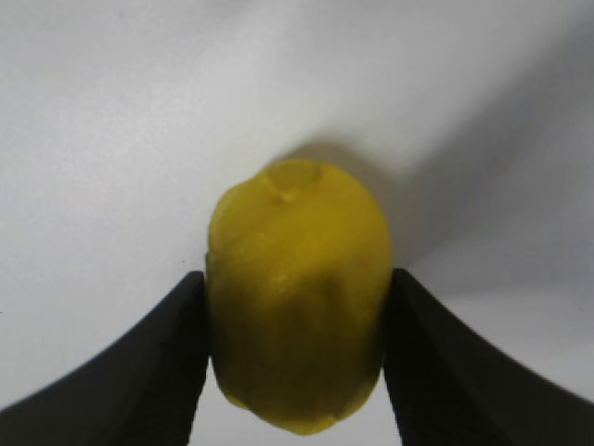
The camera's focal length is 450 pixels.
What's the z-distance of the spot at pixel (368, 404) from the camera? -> roughly 16.0 cm
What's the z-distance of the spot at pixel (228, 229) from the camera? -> roughly 10.2 cm
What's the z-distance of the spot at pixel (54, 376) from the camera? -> roughly 17.9 cm
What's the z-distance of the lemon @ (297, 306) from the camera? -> roughly 9.5 cm
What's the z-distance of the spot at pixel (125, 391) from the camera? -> roughly 6.9 cm
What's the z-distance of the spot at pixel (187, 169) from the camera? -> roughly 13.0 cm
